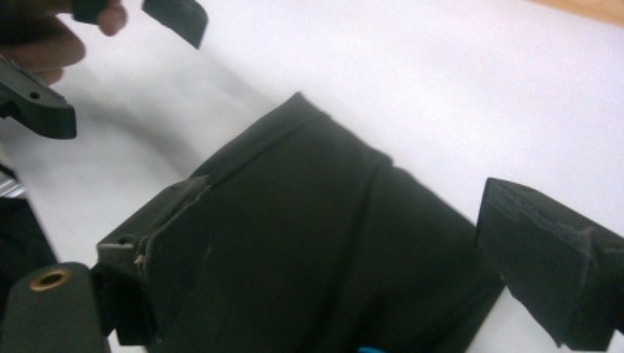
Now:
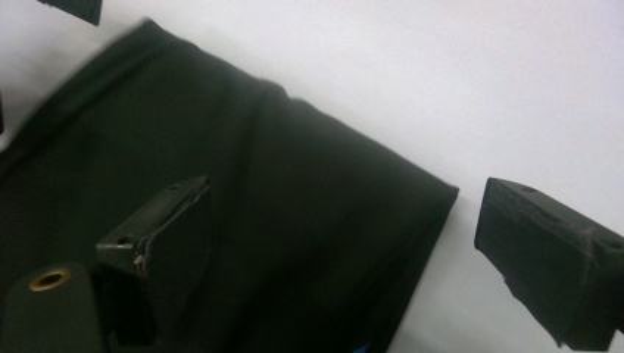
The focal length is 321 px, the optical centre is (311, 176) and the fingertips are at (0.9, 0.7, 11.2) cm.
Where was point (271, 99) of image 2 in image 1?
[385, 165]
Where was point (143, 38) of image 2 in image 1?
[292, 109]
